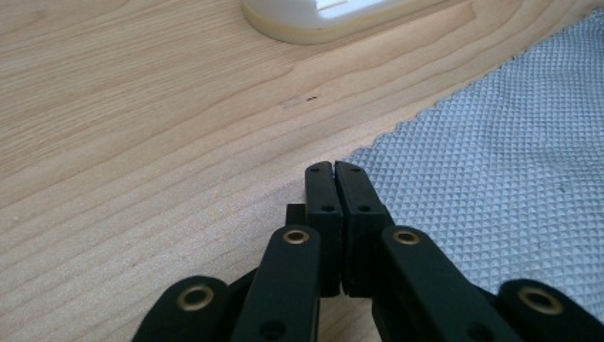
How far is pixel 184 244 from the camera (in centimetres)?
10.3

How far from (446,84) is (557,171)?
0.202 ft

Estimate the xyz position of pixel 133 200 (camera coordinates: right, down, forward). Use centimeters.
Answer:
(-6.0, 1.0, 11.0)

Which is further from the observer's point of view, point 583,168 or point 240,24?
point 240,24

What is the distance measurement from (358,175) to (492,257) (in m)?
0.061

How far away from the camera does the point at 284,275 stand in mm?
60

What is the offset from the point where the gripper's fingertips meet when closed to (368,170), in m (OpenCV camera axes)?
(0.015, -0.008, 0.000)

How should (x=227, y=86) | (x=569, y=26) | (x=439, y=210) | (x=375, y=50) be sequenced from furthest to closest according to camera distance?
(x=569, y=26)
(x=375, y=50)
(x=227, y=86)
(x=439, y=210)

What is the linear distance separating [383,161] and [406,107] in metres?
0.036

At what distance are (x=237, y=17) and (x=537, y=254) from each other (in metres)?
0.175

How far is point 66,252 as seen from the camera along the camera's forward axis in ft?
0.323

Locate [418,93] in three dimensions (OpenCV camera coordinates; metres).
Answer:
(0.056, -0.038, 0.150)

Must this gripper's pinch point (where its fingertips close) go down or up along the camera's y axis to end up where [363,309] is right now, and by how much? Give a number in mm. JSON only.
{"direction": "down", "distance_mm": 30}

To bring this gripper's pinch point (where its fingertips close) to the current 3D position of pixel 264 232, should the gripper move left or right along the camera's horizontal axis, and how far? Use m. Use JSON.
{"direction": "left", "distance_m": 0.023}

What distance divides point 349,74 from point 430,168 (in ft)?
0.200

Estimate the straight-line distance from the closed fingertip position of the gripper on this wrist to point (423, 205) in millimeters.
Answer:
37

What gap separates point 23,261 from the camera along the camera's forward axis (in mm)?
96

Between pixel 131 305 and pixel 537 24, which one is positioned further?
pixel 537 24

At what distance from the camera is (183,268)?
0.099m

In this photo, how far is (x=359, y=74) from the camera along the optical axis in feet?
0.502

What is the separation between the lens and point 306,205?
0.080 meters

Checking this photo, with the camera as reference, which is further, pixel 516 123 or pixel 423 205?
pixel 516 123

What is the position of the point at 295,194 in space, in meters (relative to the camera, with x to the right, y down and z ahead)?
(-0.003, 0.009, 0.116)

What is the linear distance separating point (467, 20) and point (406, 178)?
129 millimetres

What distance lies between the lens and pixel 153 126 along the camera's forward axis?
126 mm

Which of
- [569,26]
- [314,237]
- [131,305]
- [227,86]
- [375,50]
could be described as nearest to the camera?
[314,237]

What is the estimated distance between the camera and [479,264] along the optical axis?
102 mm
